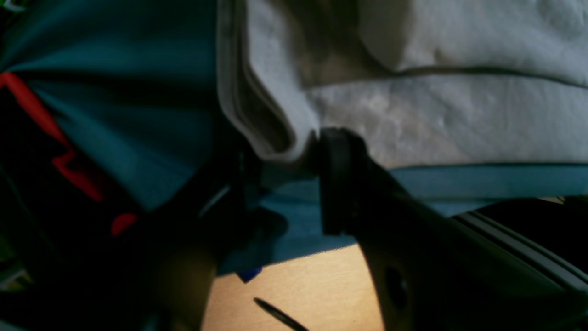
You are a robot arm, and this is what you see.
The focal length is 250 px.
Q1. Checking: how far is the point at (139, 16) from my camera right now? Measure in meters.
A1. 0.089 m

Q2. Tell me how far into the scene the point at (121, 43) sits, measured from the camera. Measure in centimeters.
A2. 8.8 cm

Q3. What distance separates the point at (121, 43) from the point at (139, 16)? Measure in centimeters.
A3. 1.2 cm

